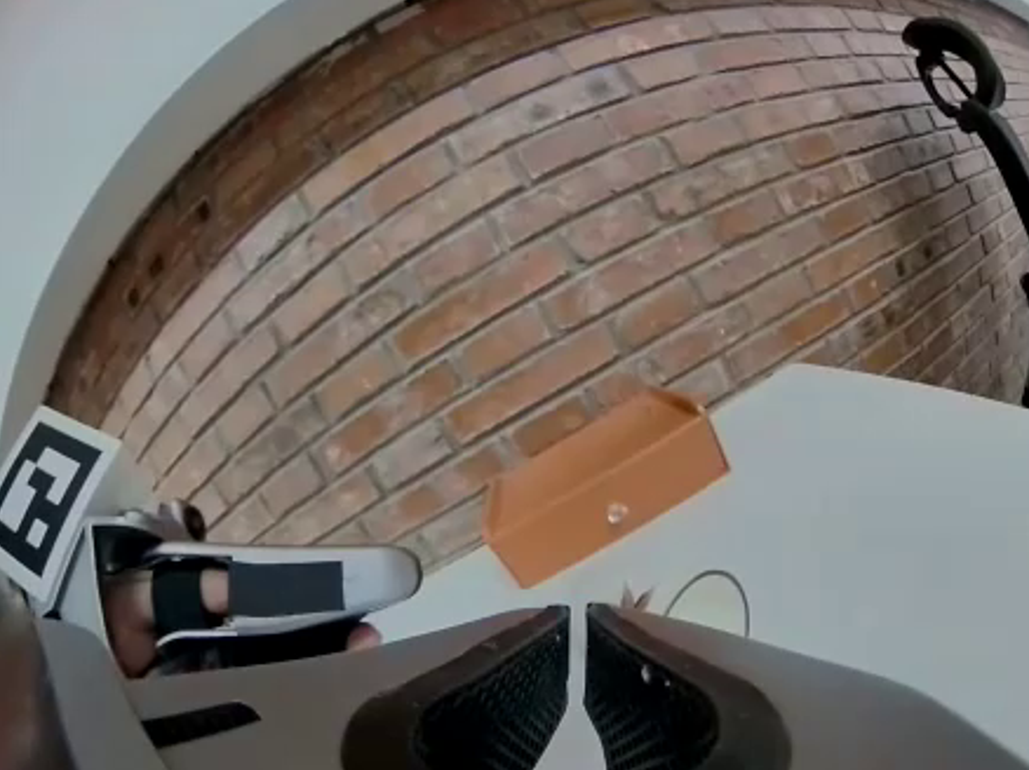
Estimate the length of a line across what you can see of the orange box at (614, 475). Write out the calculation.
True span: about 23.9 cm
Edges: (492, 548), (708, 420)
Span in the image = sqrt((708 - 492)^2 + (548 - 420)^2) = 251 px
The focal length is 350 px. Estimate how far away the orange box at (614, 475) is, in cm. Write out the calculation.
Distance = focal length * true span / span in the image = 350 * 23.9 / 251 = 33.3 cm
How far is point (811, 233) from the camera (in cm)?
42.2
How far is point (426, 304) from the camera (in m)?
0.394
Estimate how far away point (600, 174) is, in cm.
37.6
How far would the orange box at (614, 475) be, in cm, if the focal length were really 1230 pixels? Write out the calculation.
Distance = focal length * true span / span in the image = 1230 * 23.9 / 251 = 117.1 cm
